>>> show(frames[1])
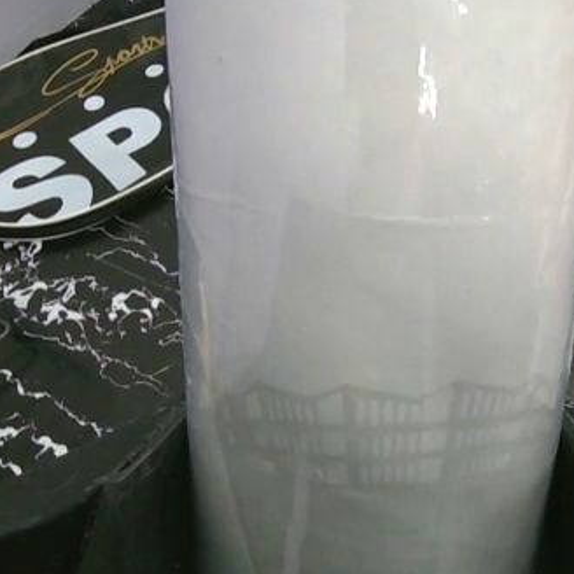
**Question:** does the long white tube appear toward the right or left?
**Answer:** right

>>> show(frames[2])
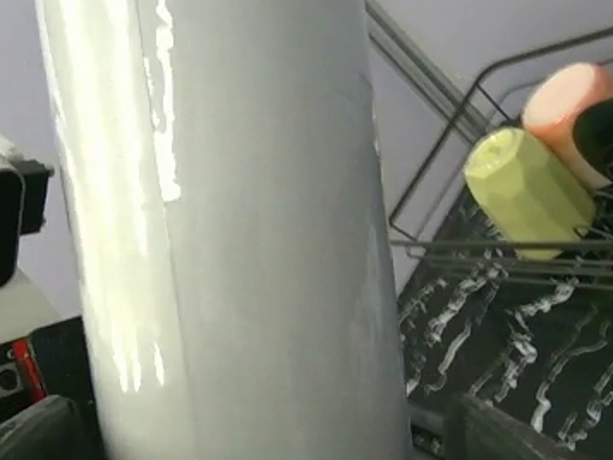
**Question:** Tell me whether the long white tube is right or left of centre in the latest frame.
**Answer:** left

